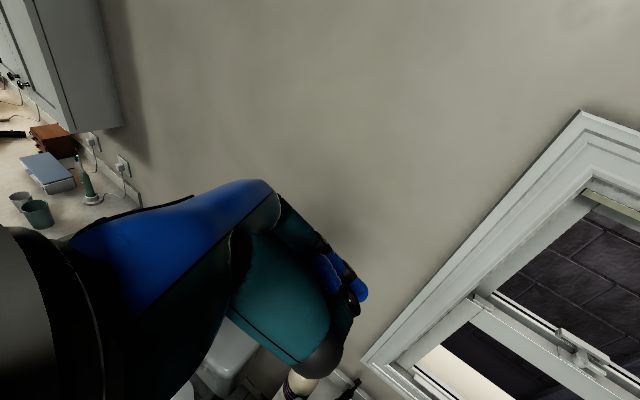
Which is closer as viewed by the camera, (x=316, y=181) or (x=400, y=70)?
(x=400, y=70)

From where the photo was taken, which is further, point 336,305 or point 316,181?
point 316,181

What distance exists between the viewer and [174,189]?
3.371 ft

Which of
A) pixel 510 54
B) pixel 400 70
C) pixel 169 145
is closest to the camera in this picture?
pixel 510 54

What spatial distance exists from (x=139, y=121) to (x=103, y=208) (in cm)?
53.5

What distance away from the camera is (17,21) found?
2.588 ft

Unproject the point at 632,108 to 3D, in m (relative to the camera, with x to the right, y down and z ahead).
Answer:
(0.360, -0.105, 0.299)

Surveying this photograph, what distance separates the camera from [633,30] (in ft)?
0.910

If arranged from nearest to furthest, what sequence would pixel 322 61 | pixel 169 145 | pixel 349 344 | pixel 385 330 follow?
pixel 322 61 → pixel 385 330 → pixel 349 344 → pixel 169 145

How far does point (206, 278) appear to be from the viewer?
6.5 cm

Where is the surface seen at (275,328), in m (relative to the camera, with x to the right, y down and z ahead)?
(-0.014, 0.041, 0.083)

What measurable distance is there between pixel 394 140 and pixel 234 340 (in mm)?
920

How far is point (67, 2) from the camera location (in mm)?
750

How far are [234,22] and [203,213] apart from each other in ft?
2.054

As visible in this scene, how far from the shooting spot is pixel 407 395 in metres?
0.716

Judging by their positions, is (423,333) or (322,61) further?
(423,333)

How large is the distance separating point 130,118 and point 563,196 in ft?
4.164

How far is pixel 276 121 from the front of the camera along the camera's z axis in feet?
1.967

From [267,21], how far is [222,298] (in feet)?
1.915

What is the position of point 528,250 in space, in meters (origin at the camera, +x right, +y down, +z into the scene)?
(0.370, 0.090, 0.461)

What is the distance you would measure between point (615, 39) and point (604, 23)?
2.1 cm

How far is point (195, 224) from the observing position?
2.87 inches

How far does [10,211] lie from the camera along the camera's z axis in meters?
1.081
